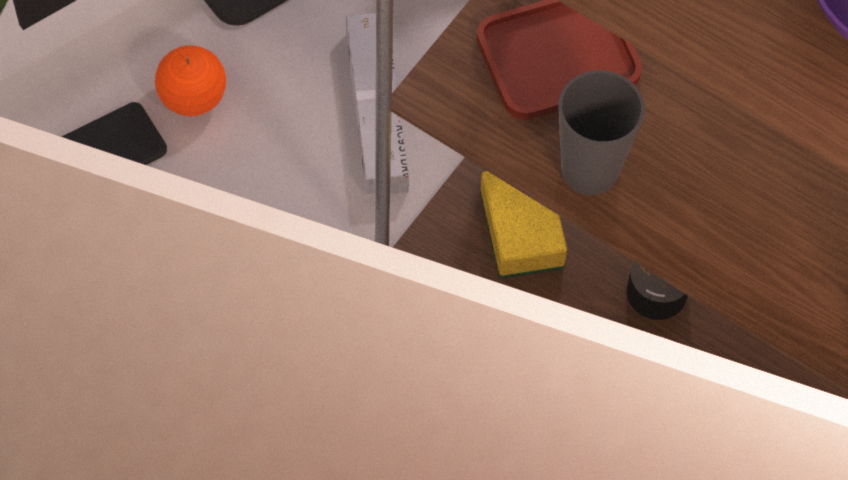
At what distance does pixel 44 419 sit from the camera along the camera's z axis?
2176 mm

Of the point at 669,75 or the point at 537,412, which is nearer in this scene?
the point at 537,412

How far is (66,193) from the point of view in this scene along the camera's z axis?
1.695 metres

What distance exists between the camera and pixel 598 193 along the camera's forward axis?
188.2cm

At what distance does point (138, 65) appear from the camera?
2.294m

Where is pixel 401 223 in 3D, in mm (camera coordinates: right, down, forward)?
(-22, -16, 2217)

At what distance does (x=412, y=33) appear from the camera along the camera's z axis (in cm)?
231.9

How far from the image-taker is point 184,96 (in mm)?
2217

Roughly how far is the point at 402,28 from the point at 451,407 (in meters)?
0.641

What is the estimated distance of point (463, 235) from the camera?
220.6 cm

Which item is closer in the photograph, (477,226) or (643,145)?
(643,145)

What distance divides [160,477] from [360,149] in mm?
385

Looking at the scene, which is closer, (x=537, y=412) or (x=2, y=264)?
(x=537, y=412)

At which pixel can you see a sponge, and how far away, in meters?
(521,230), 2.164 meters

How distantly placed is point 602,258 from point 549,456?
428 mm

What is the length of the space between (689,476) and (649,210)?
25.1 cm

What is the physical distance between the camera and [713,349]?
7.070 feet

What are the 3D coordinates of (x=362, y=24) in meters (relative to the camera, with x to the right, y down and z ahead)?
(-0.063, -0.221, 2.280)

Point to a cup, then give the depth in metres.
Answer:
(597, 118), 1.868 metres
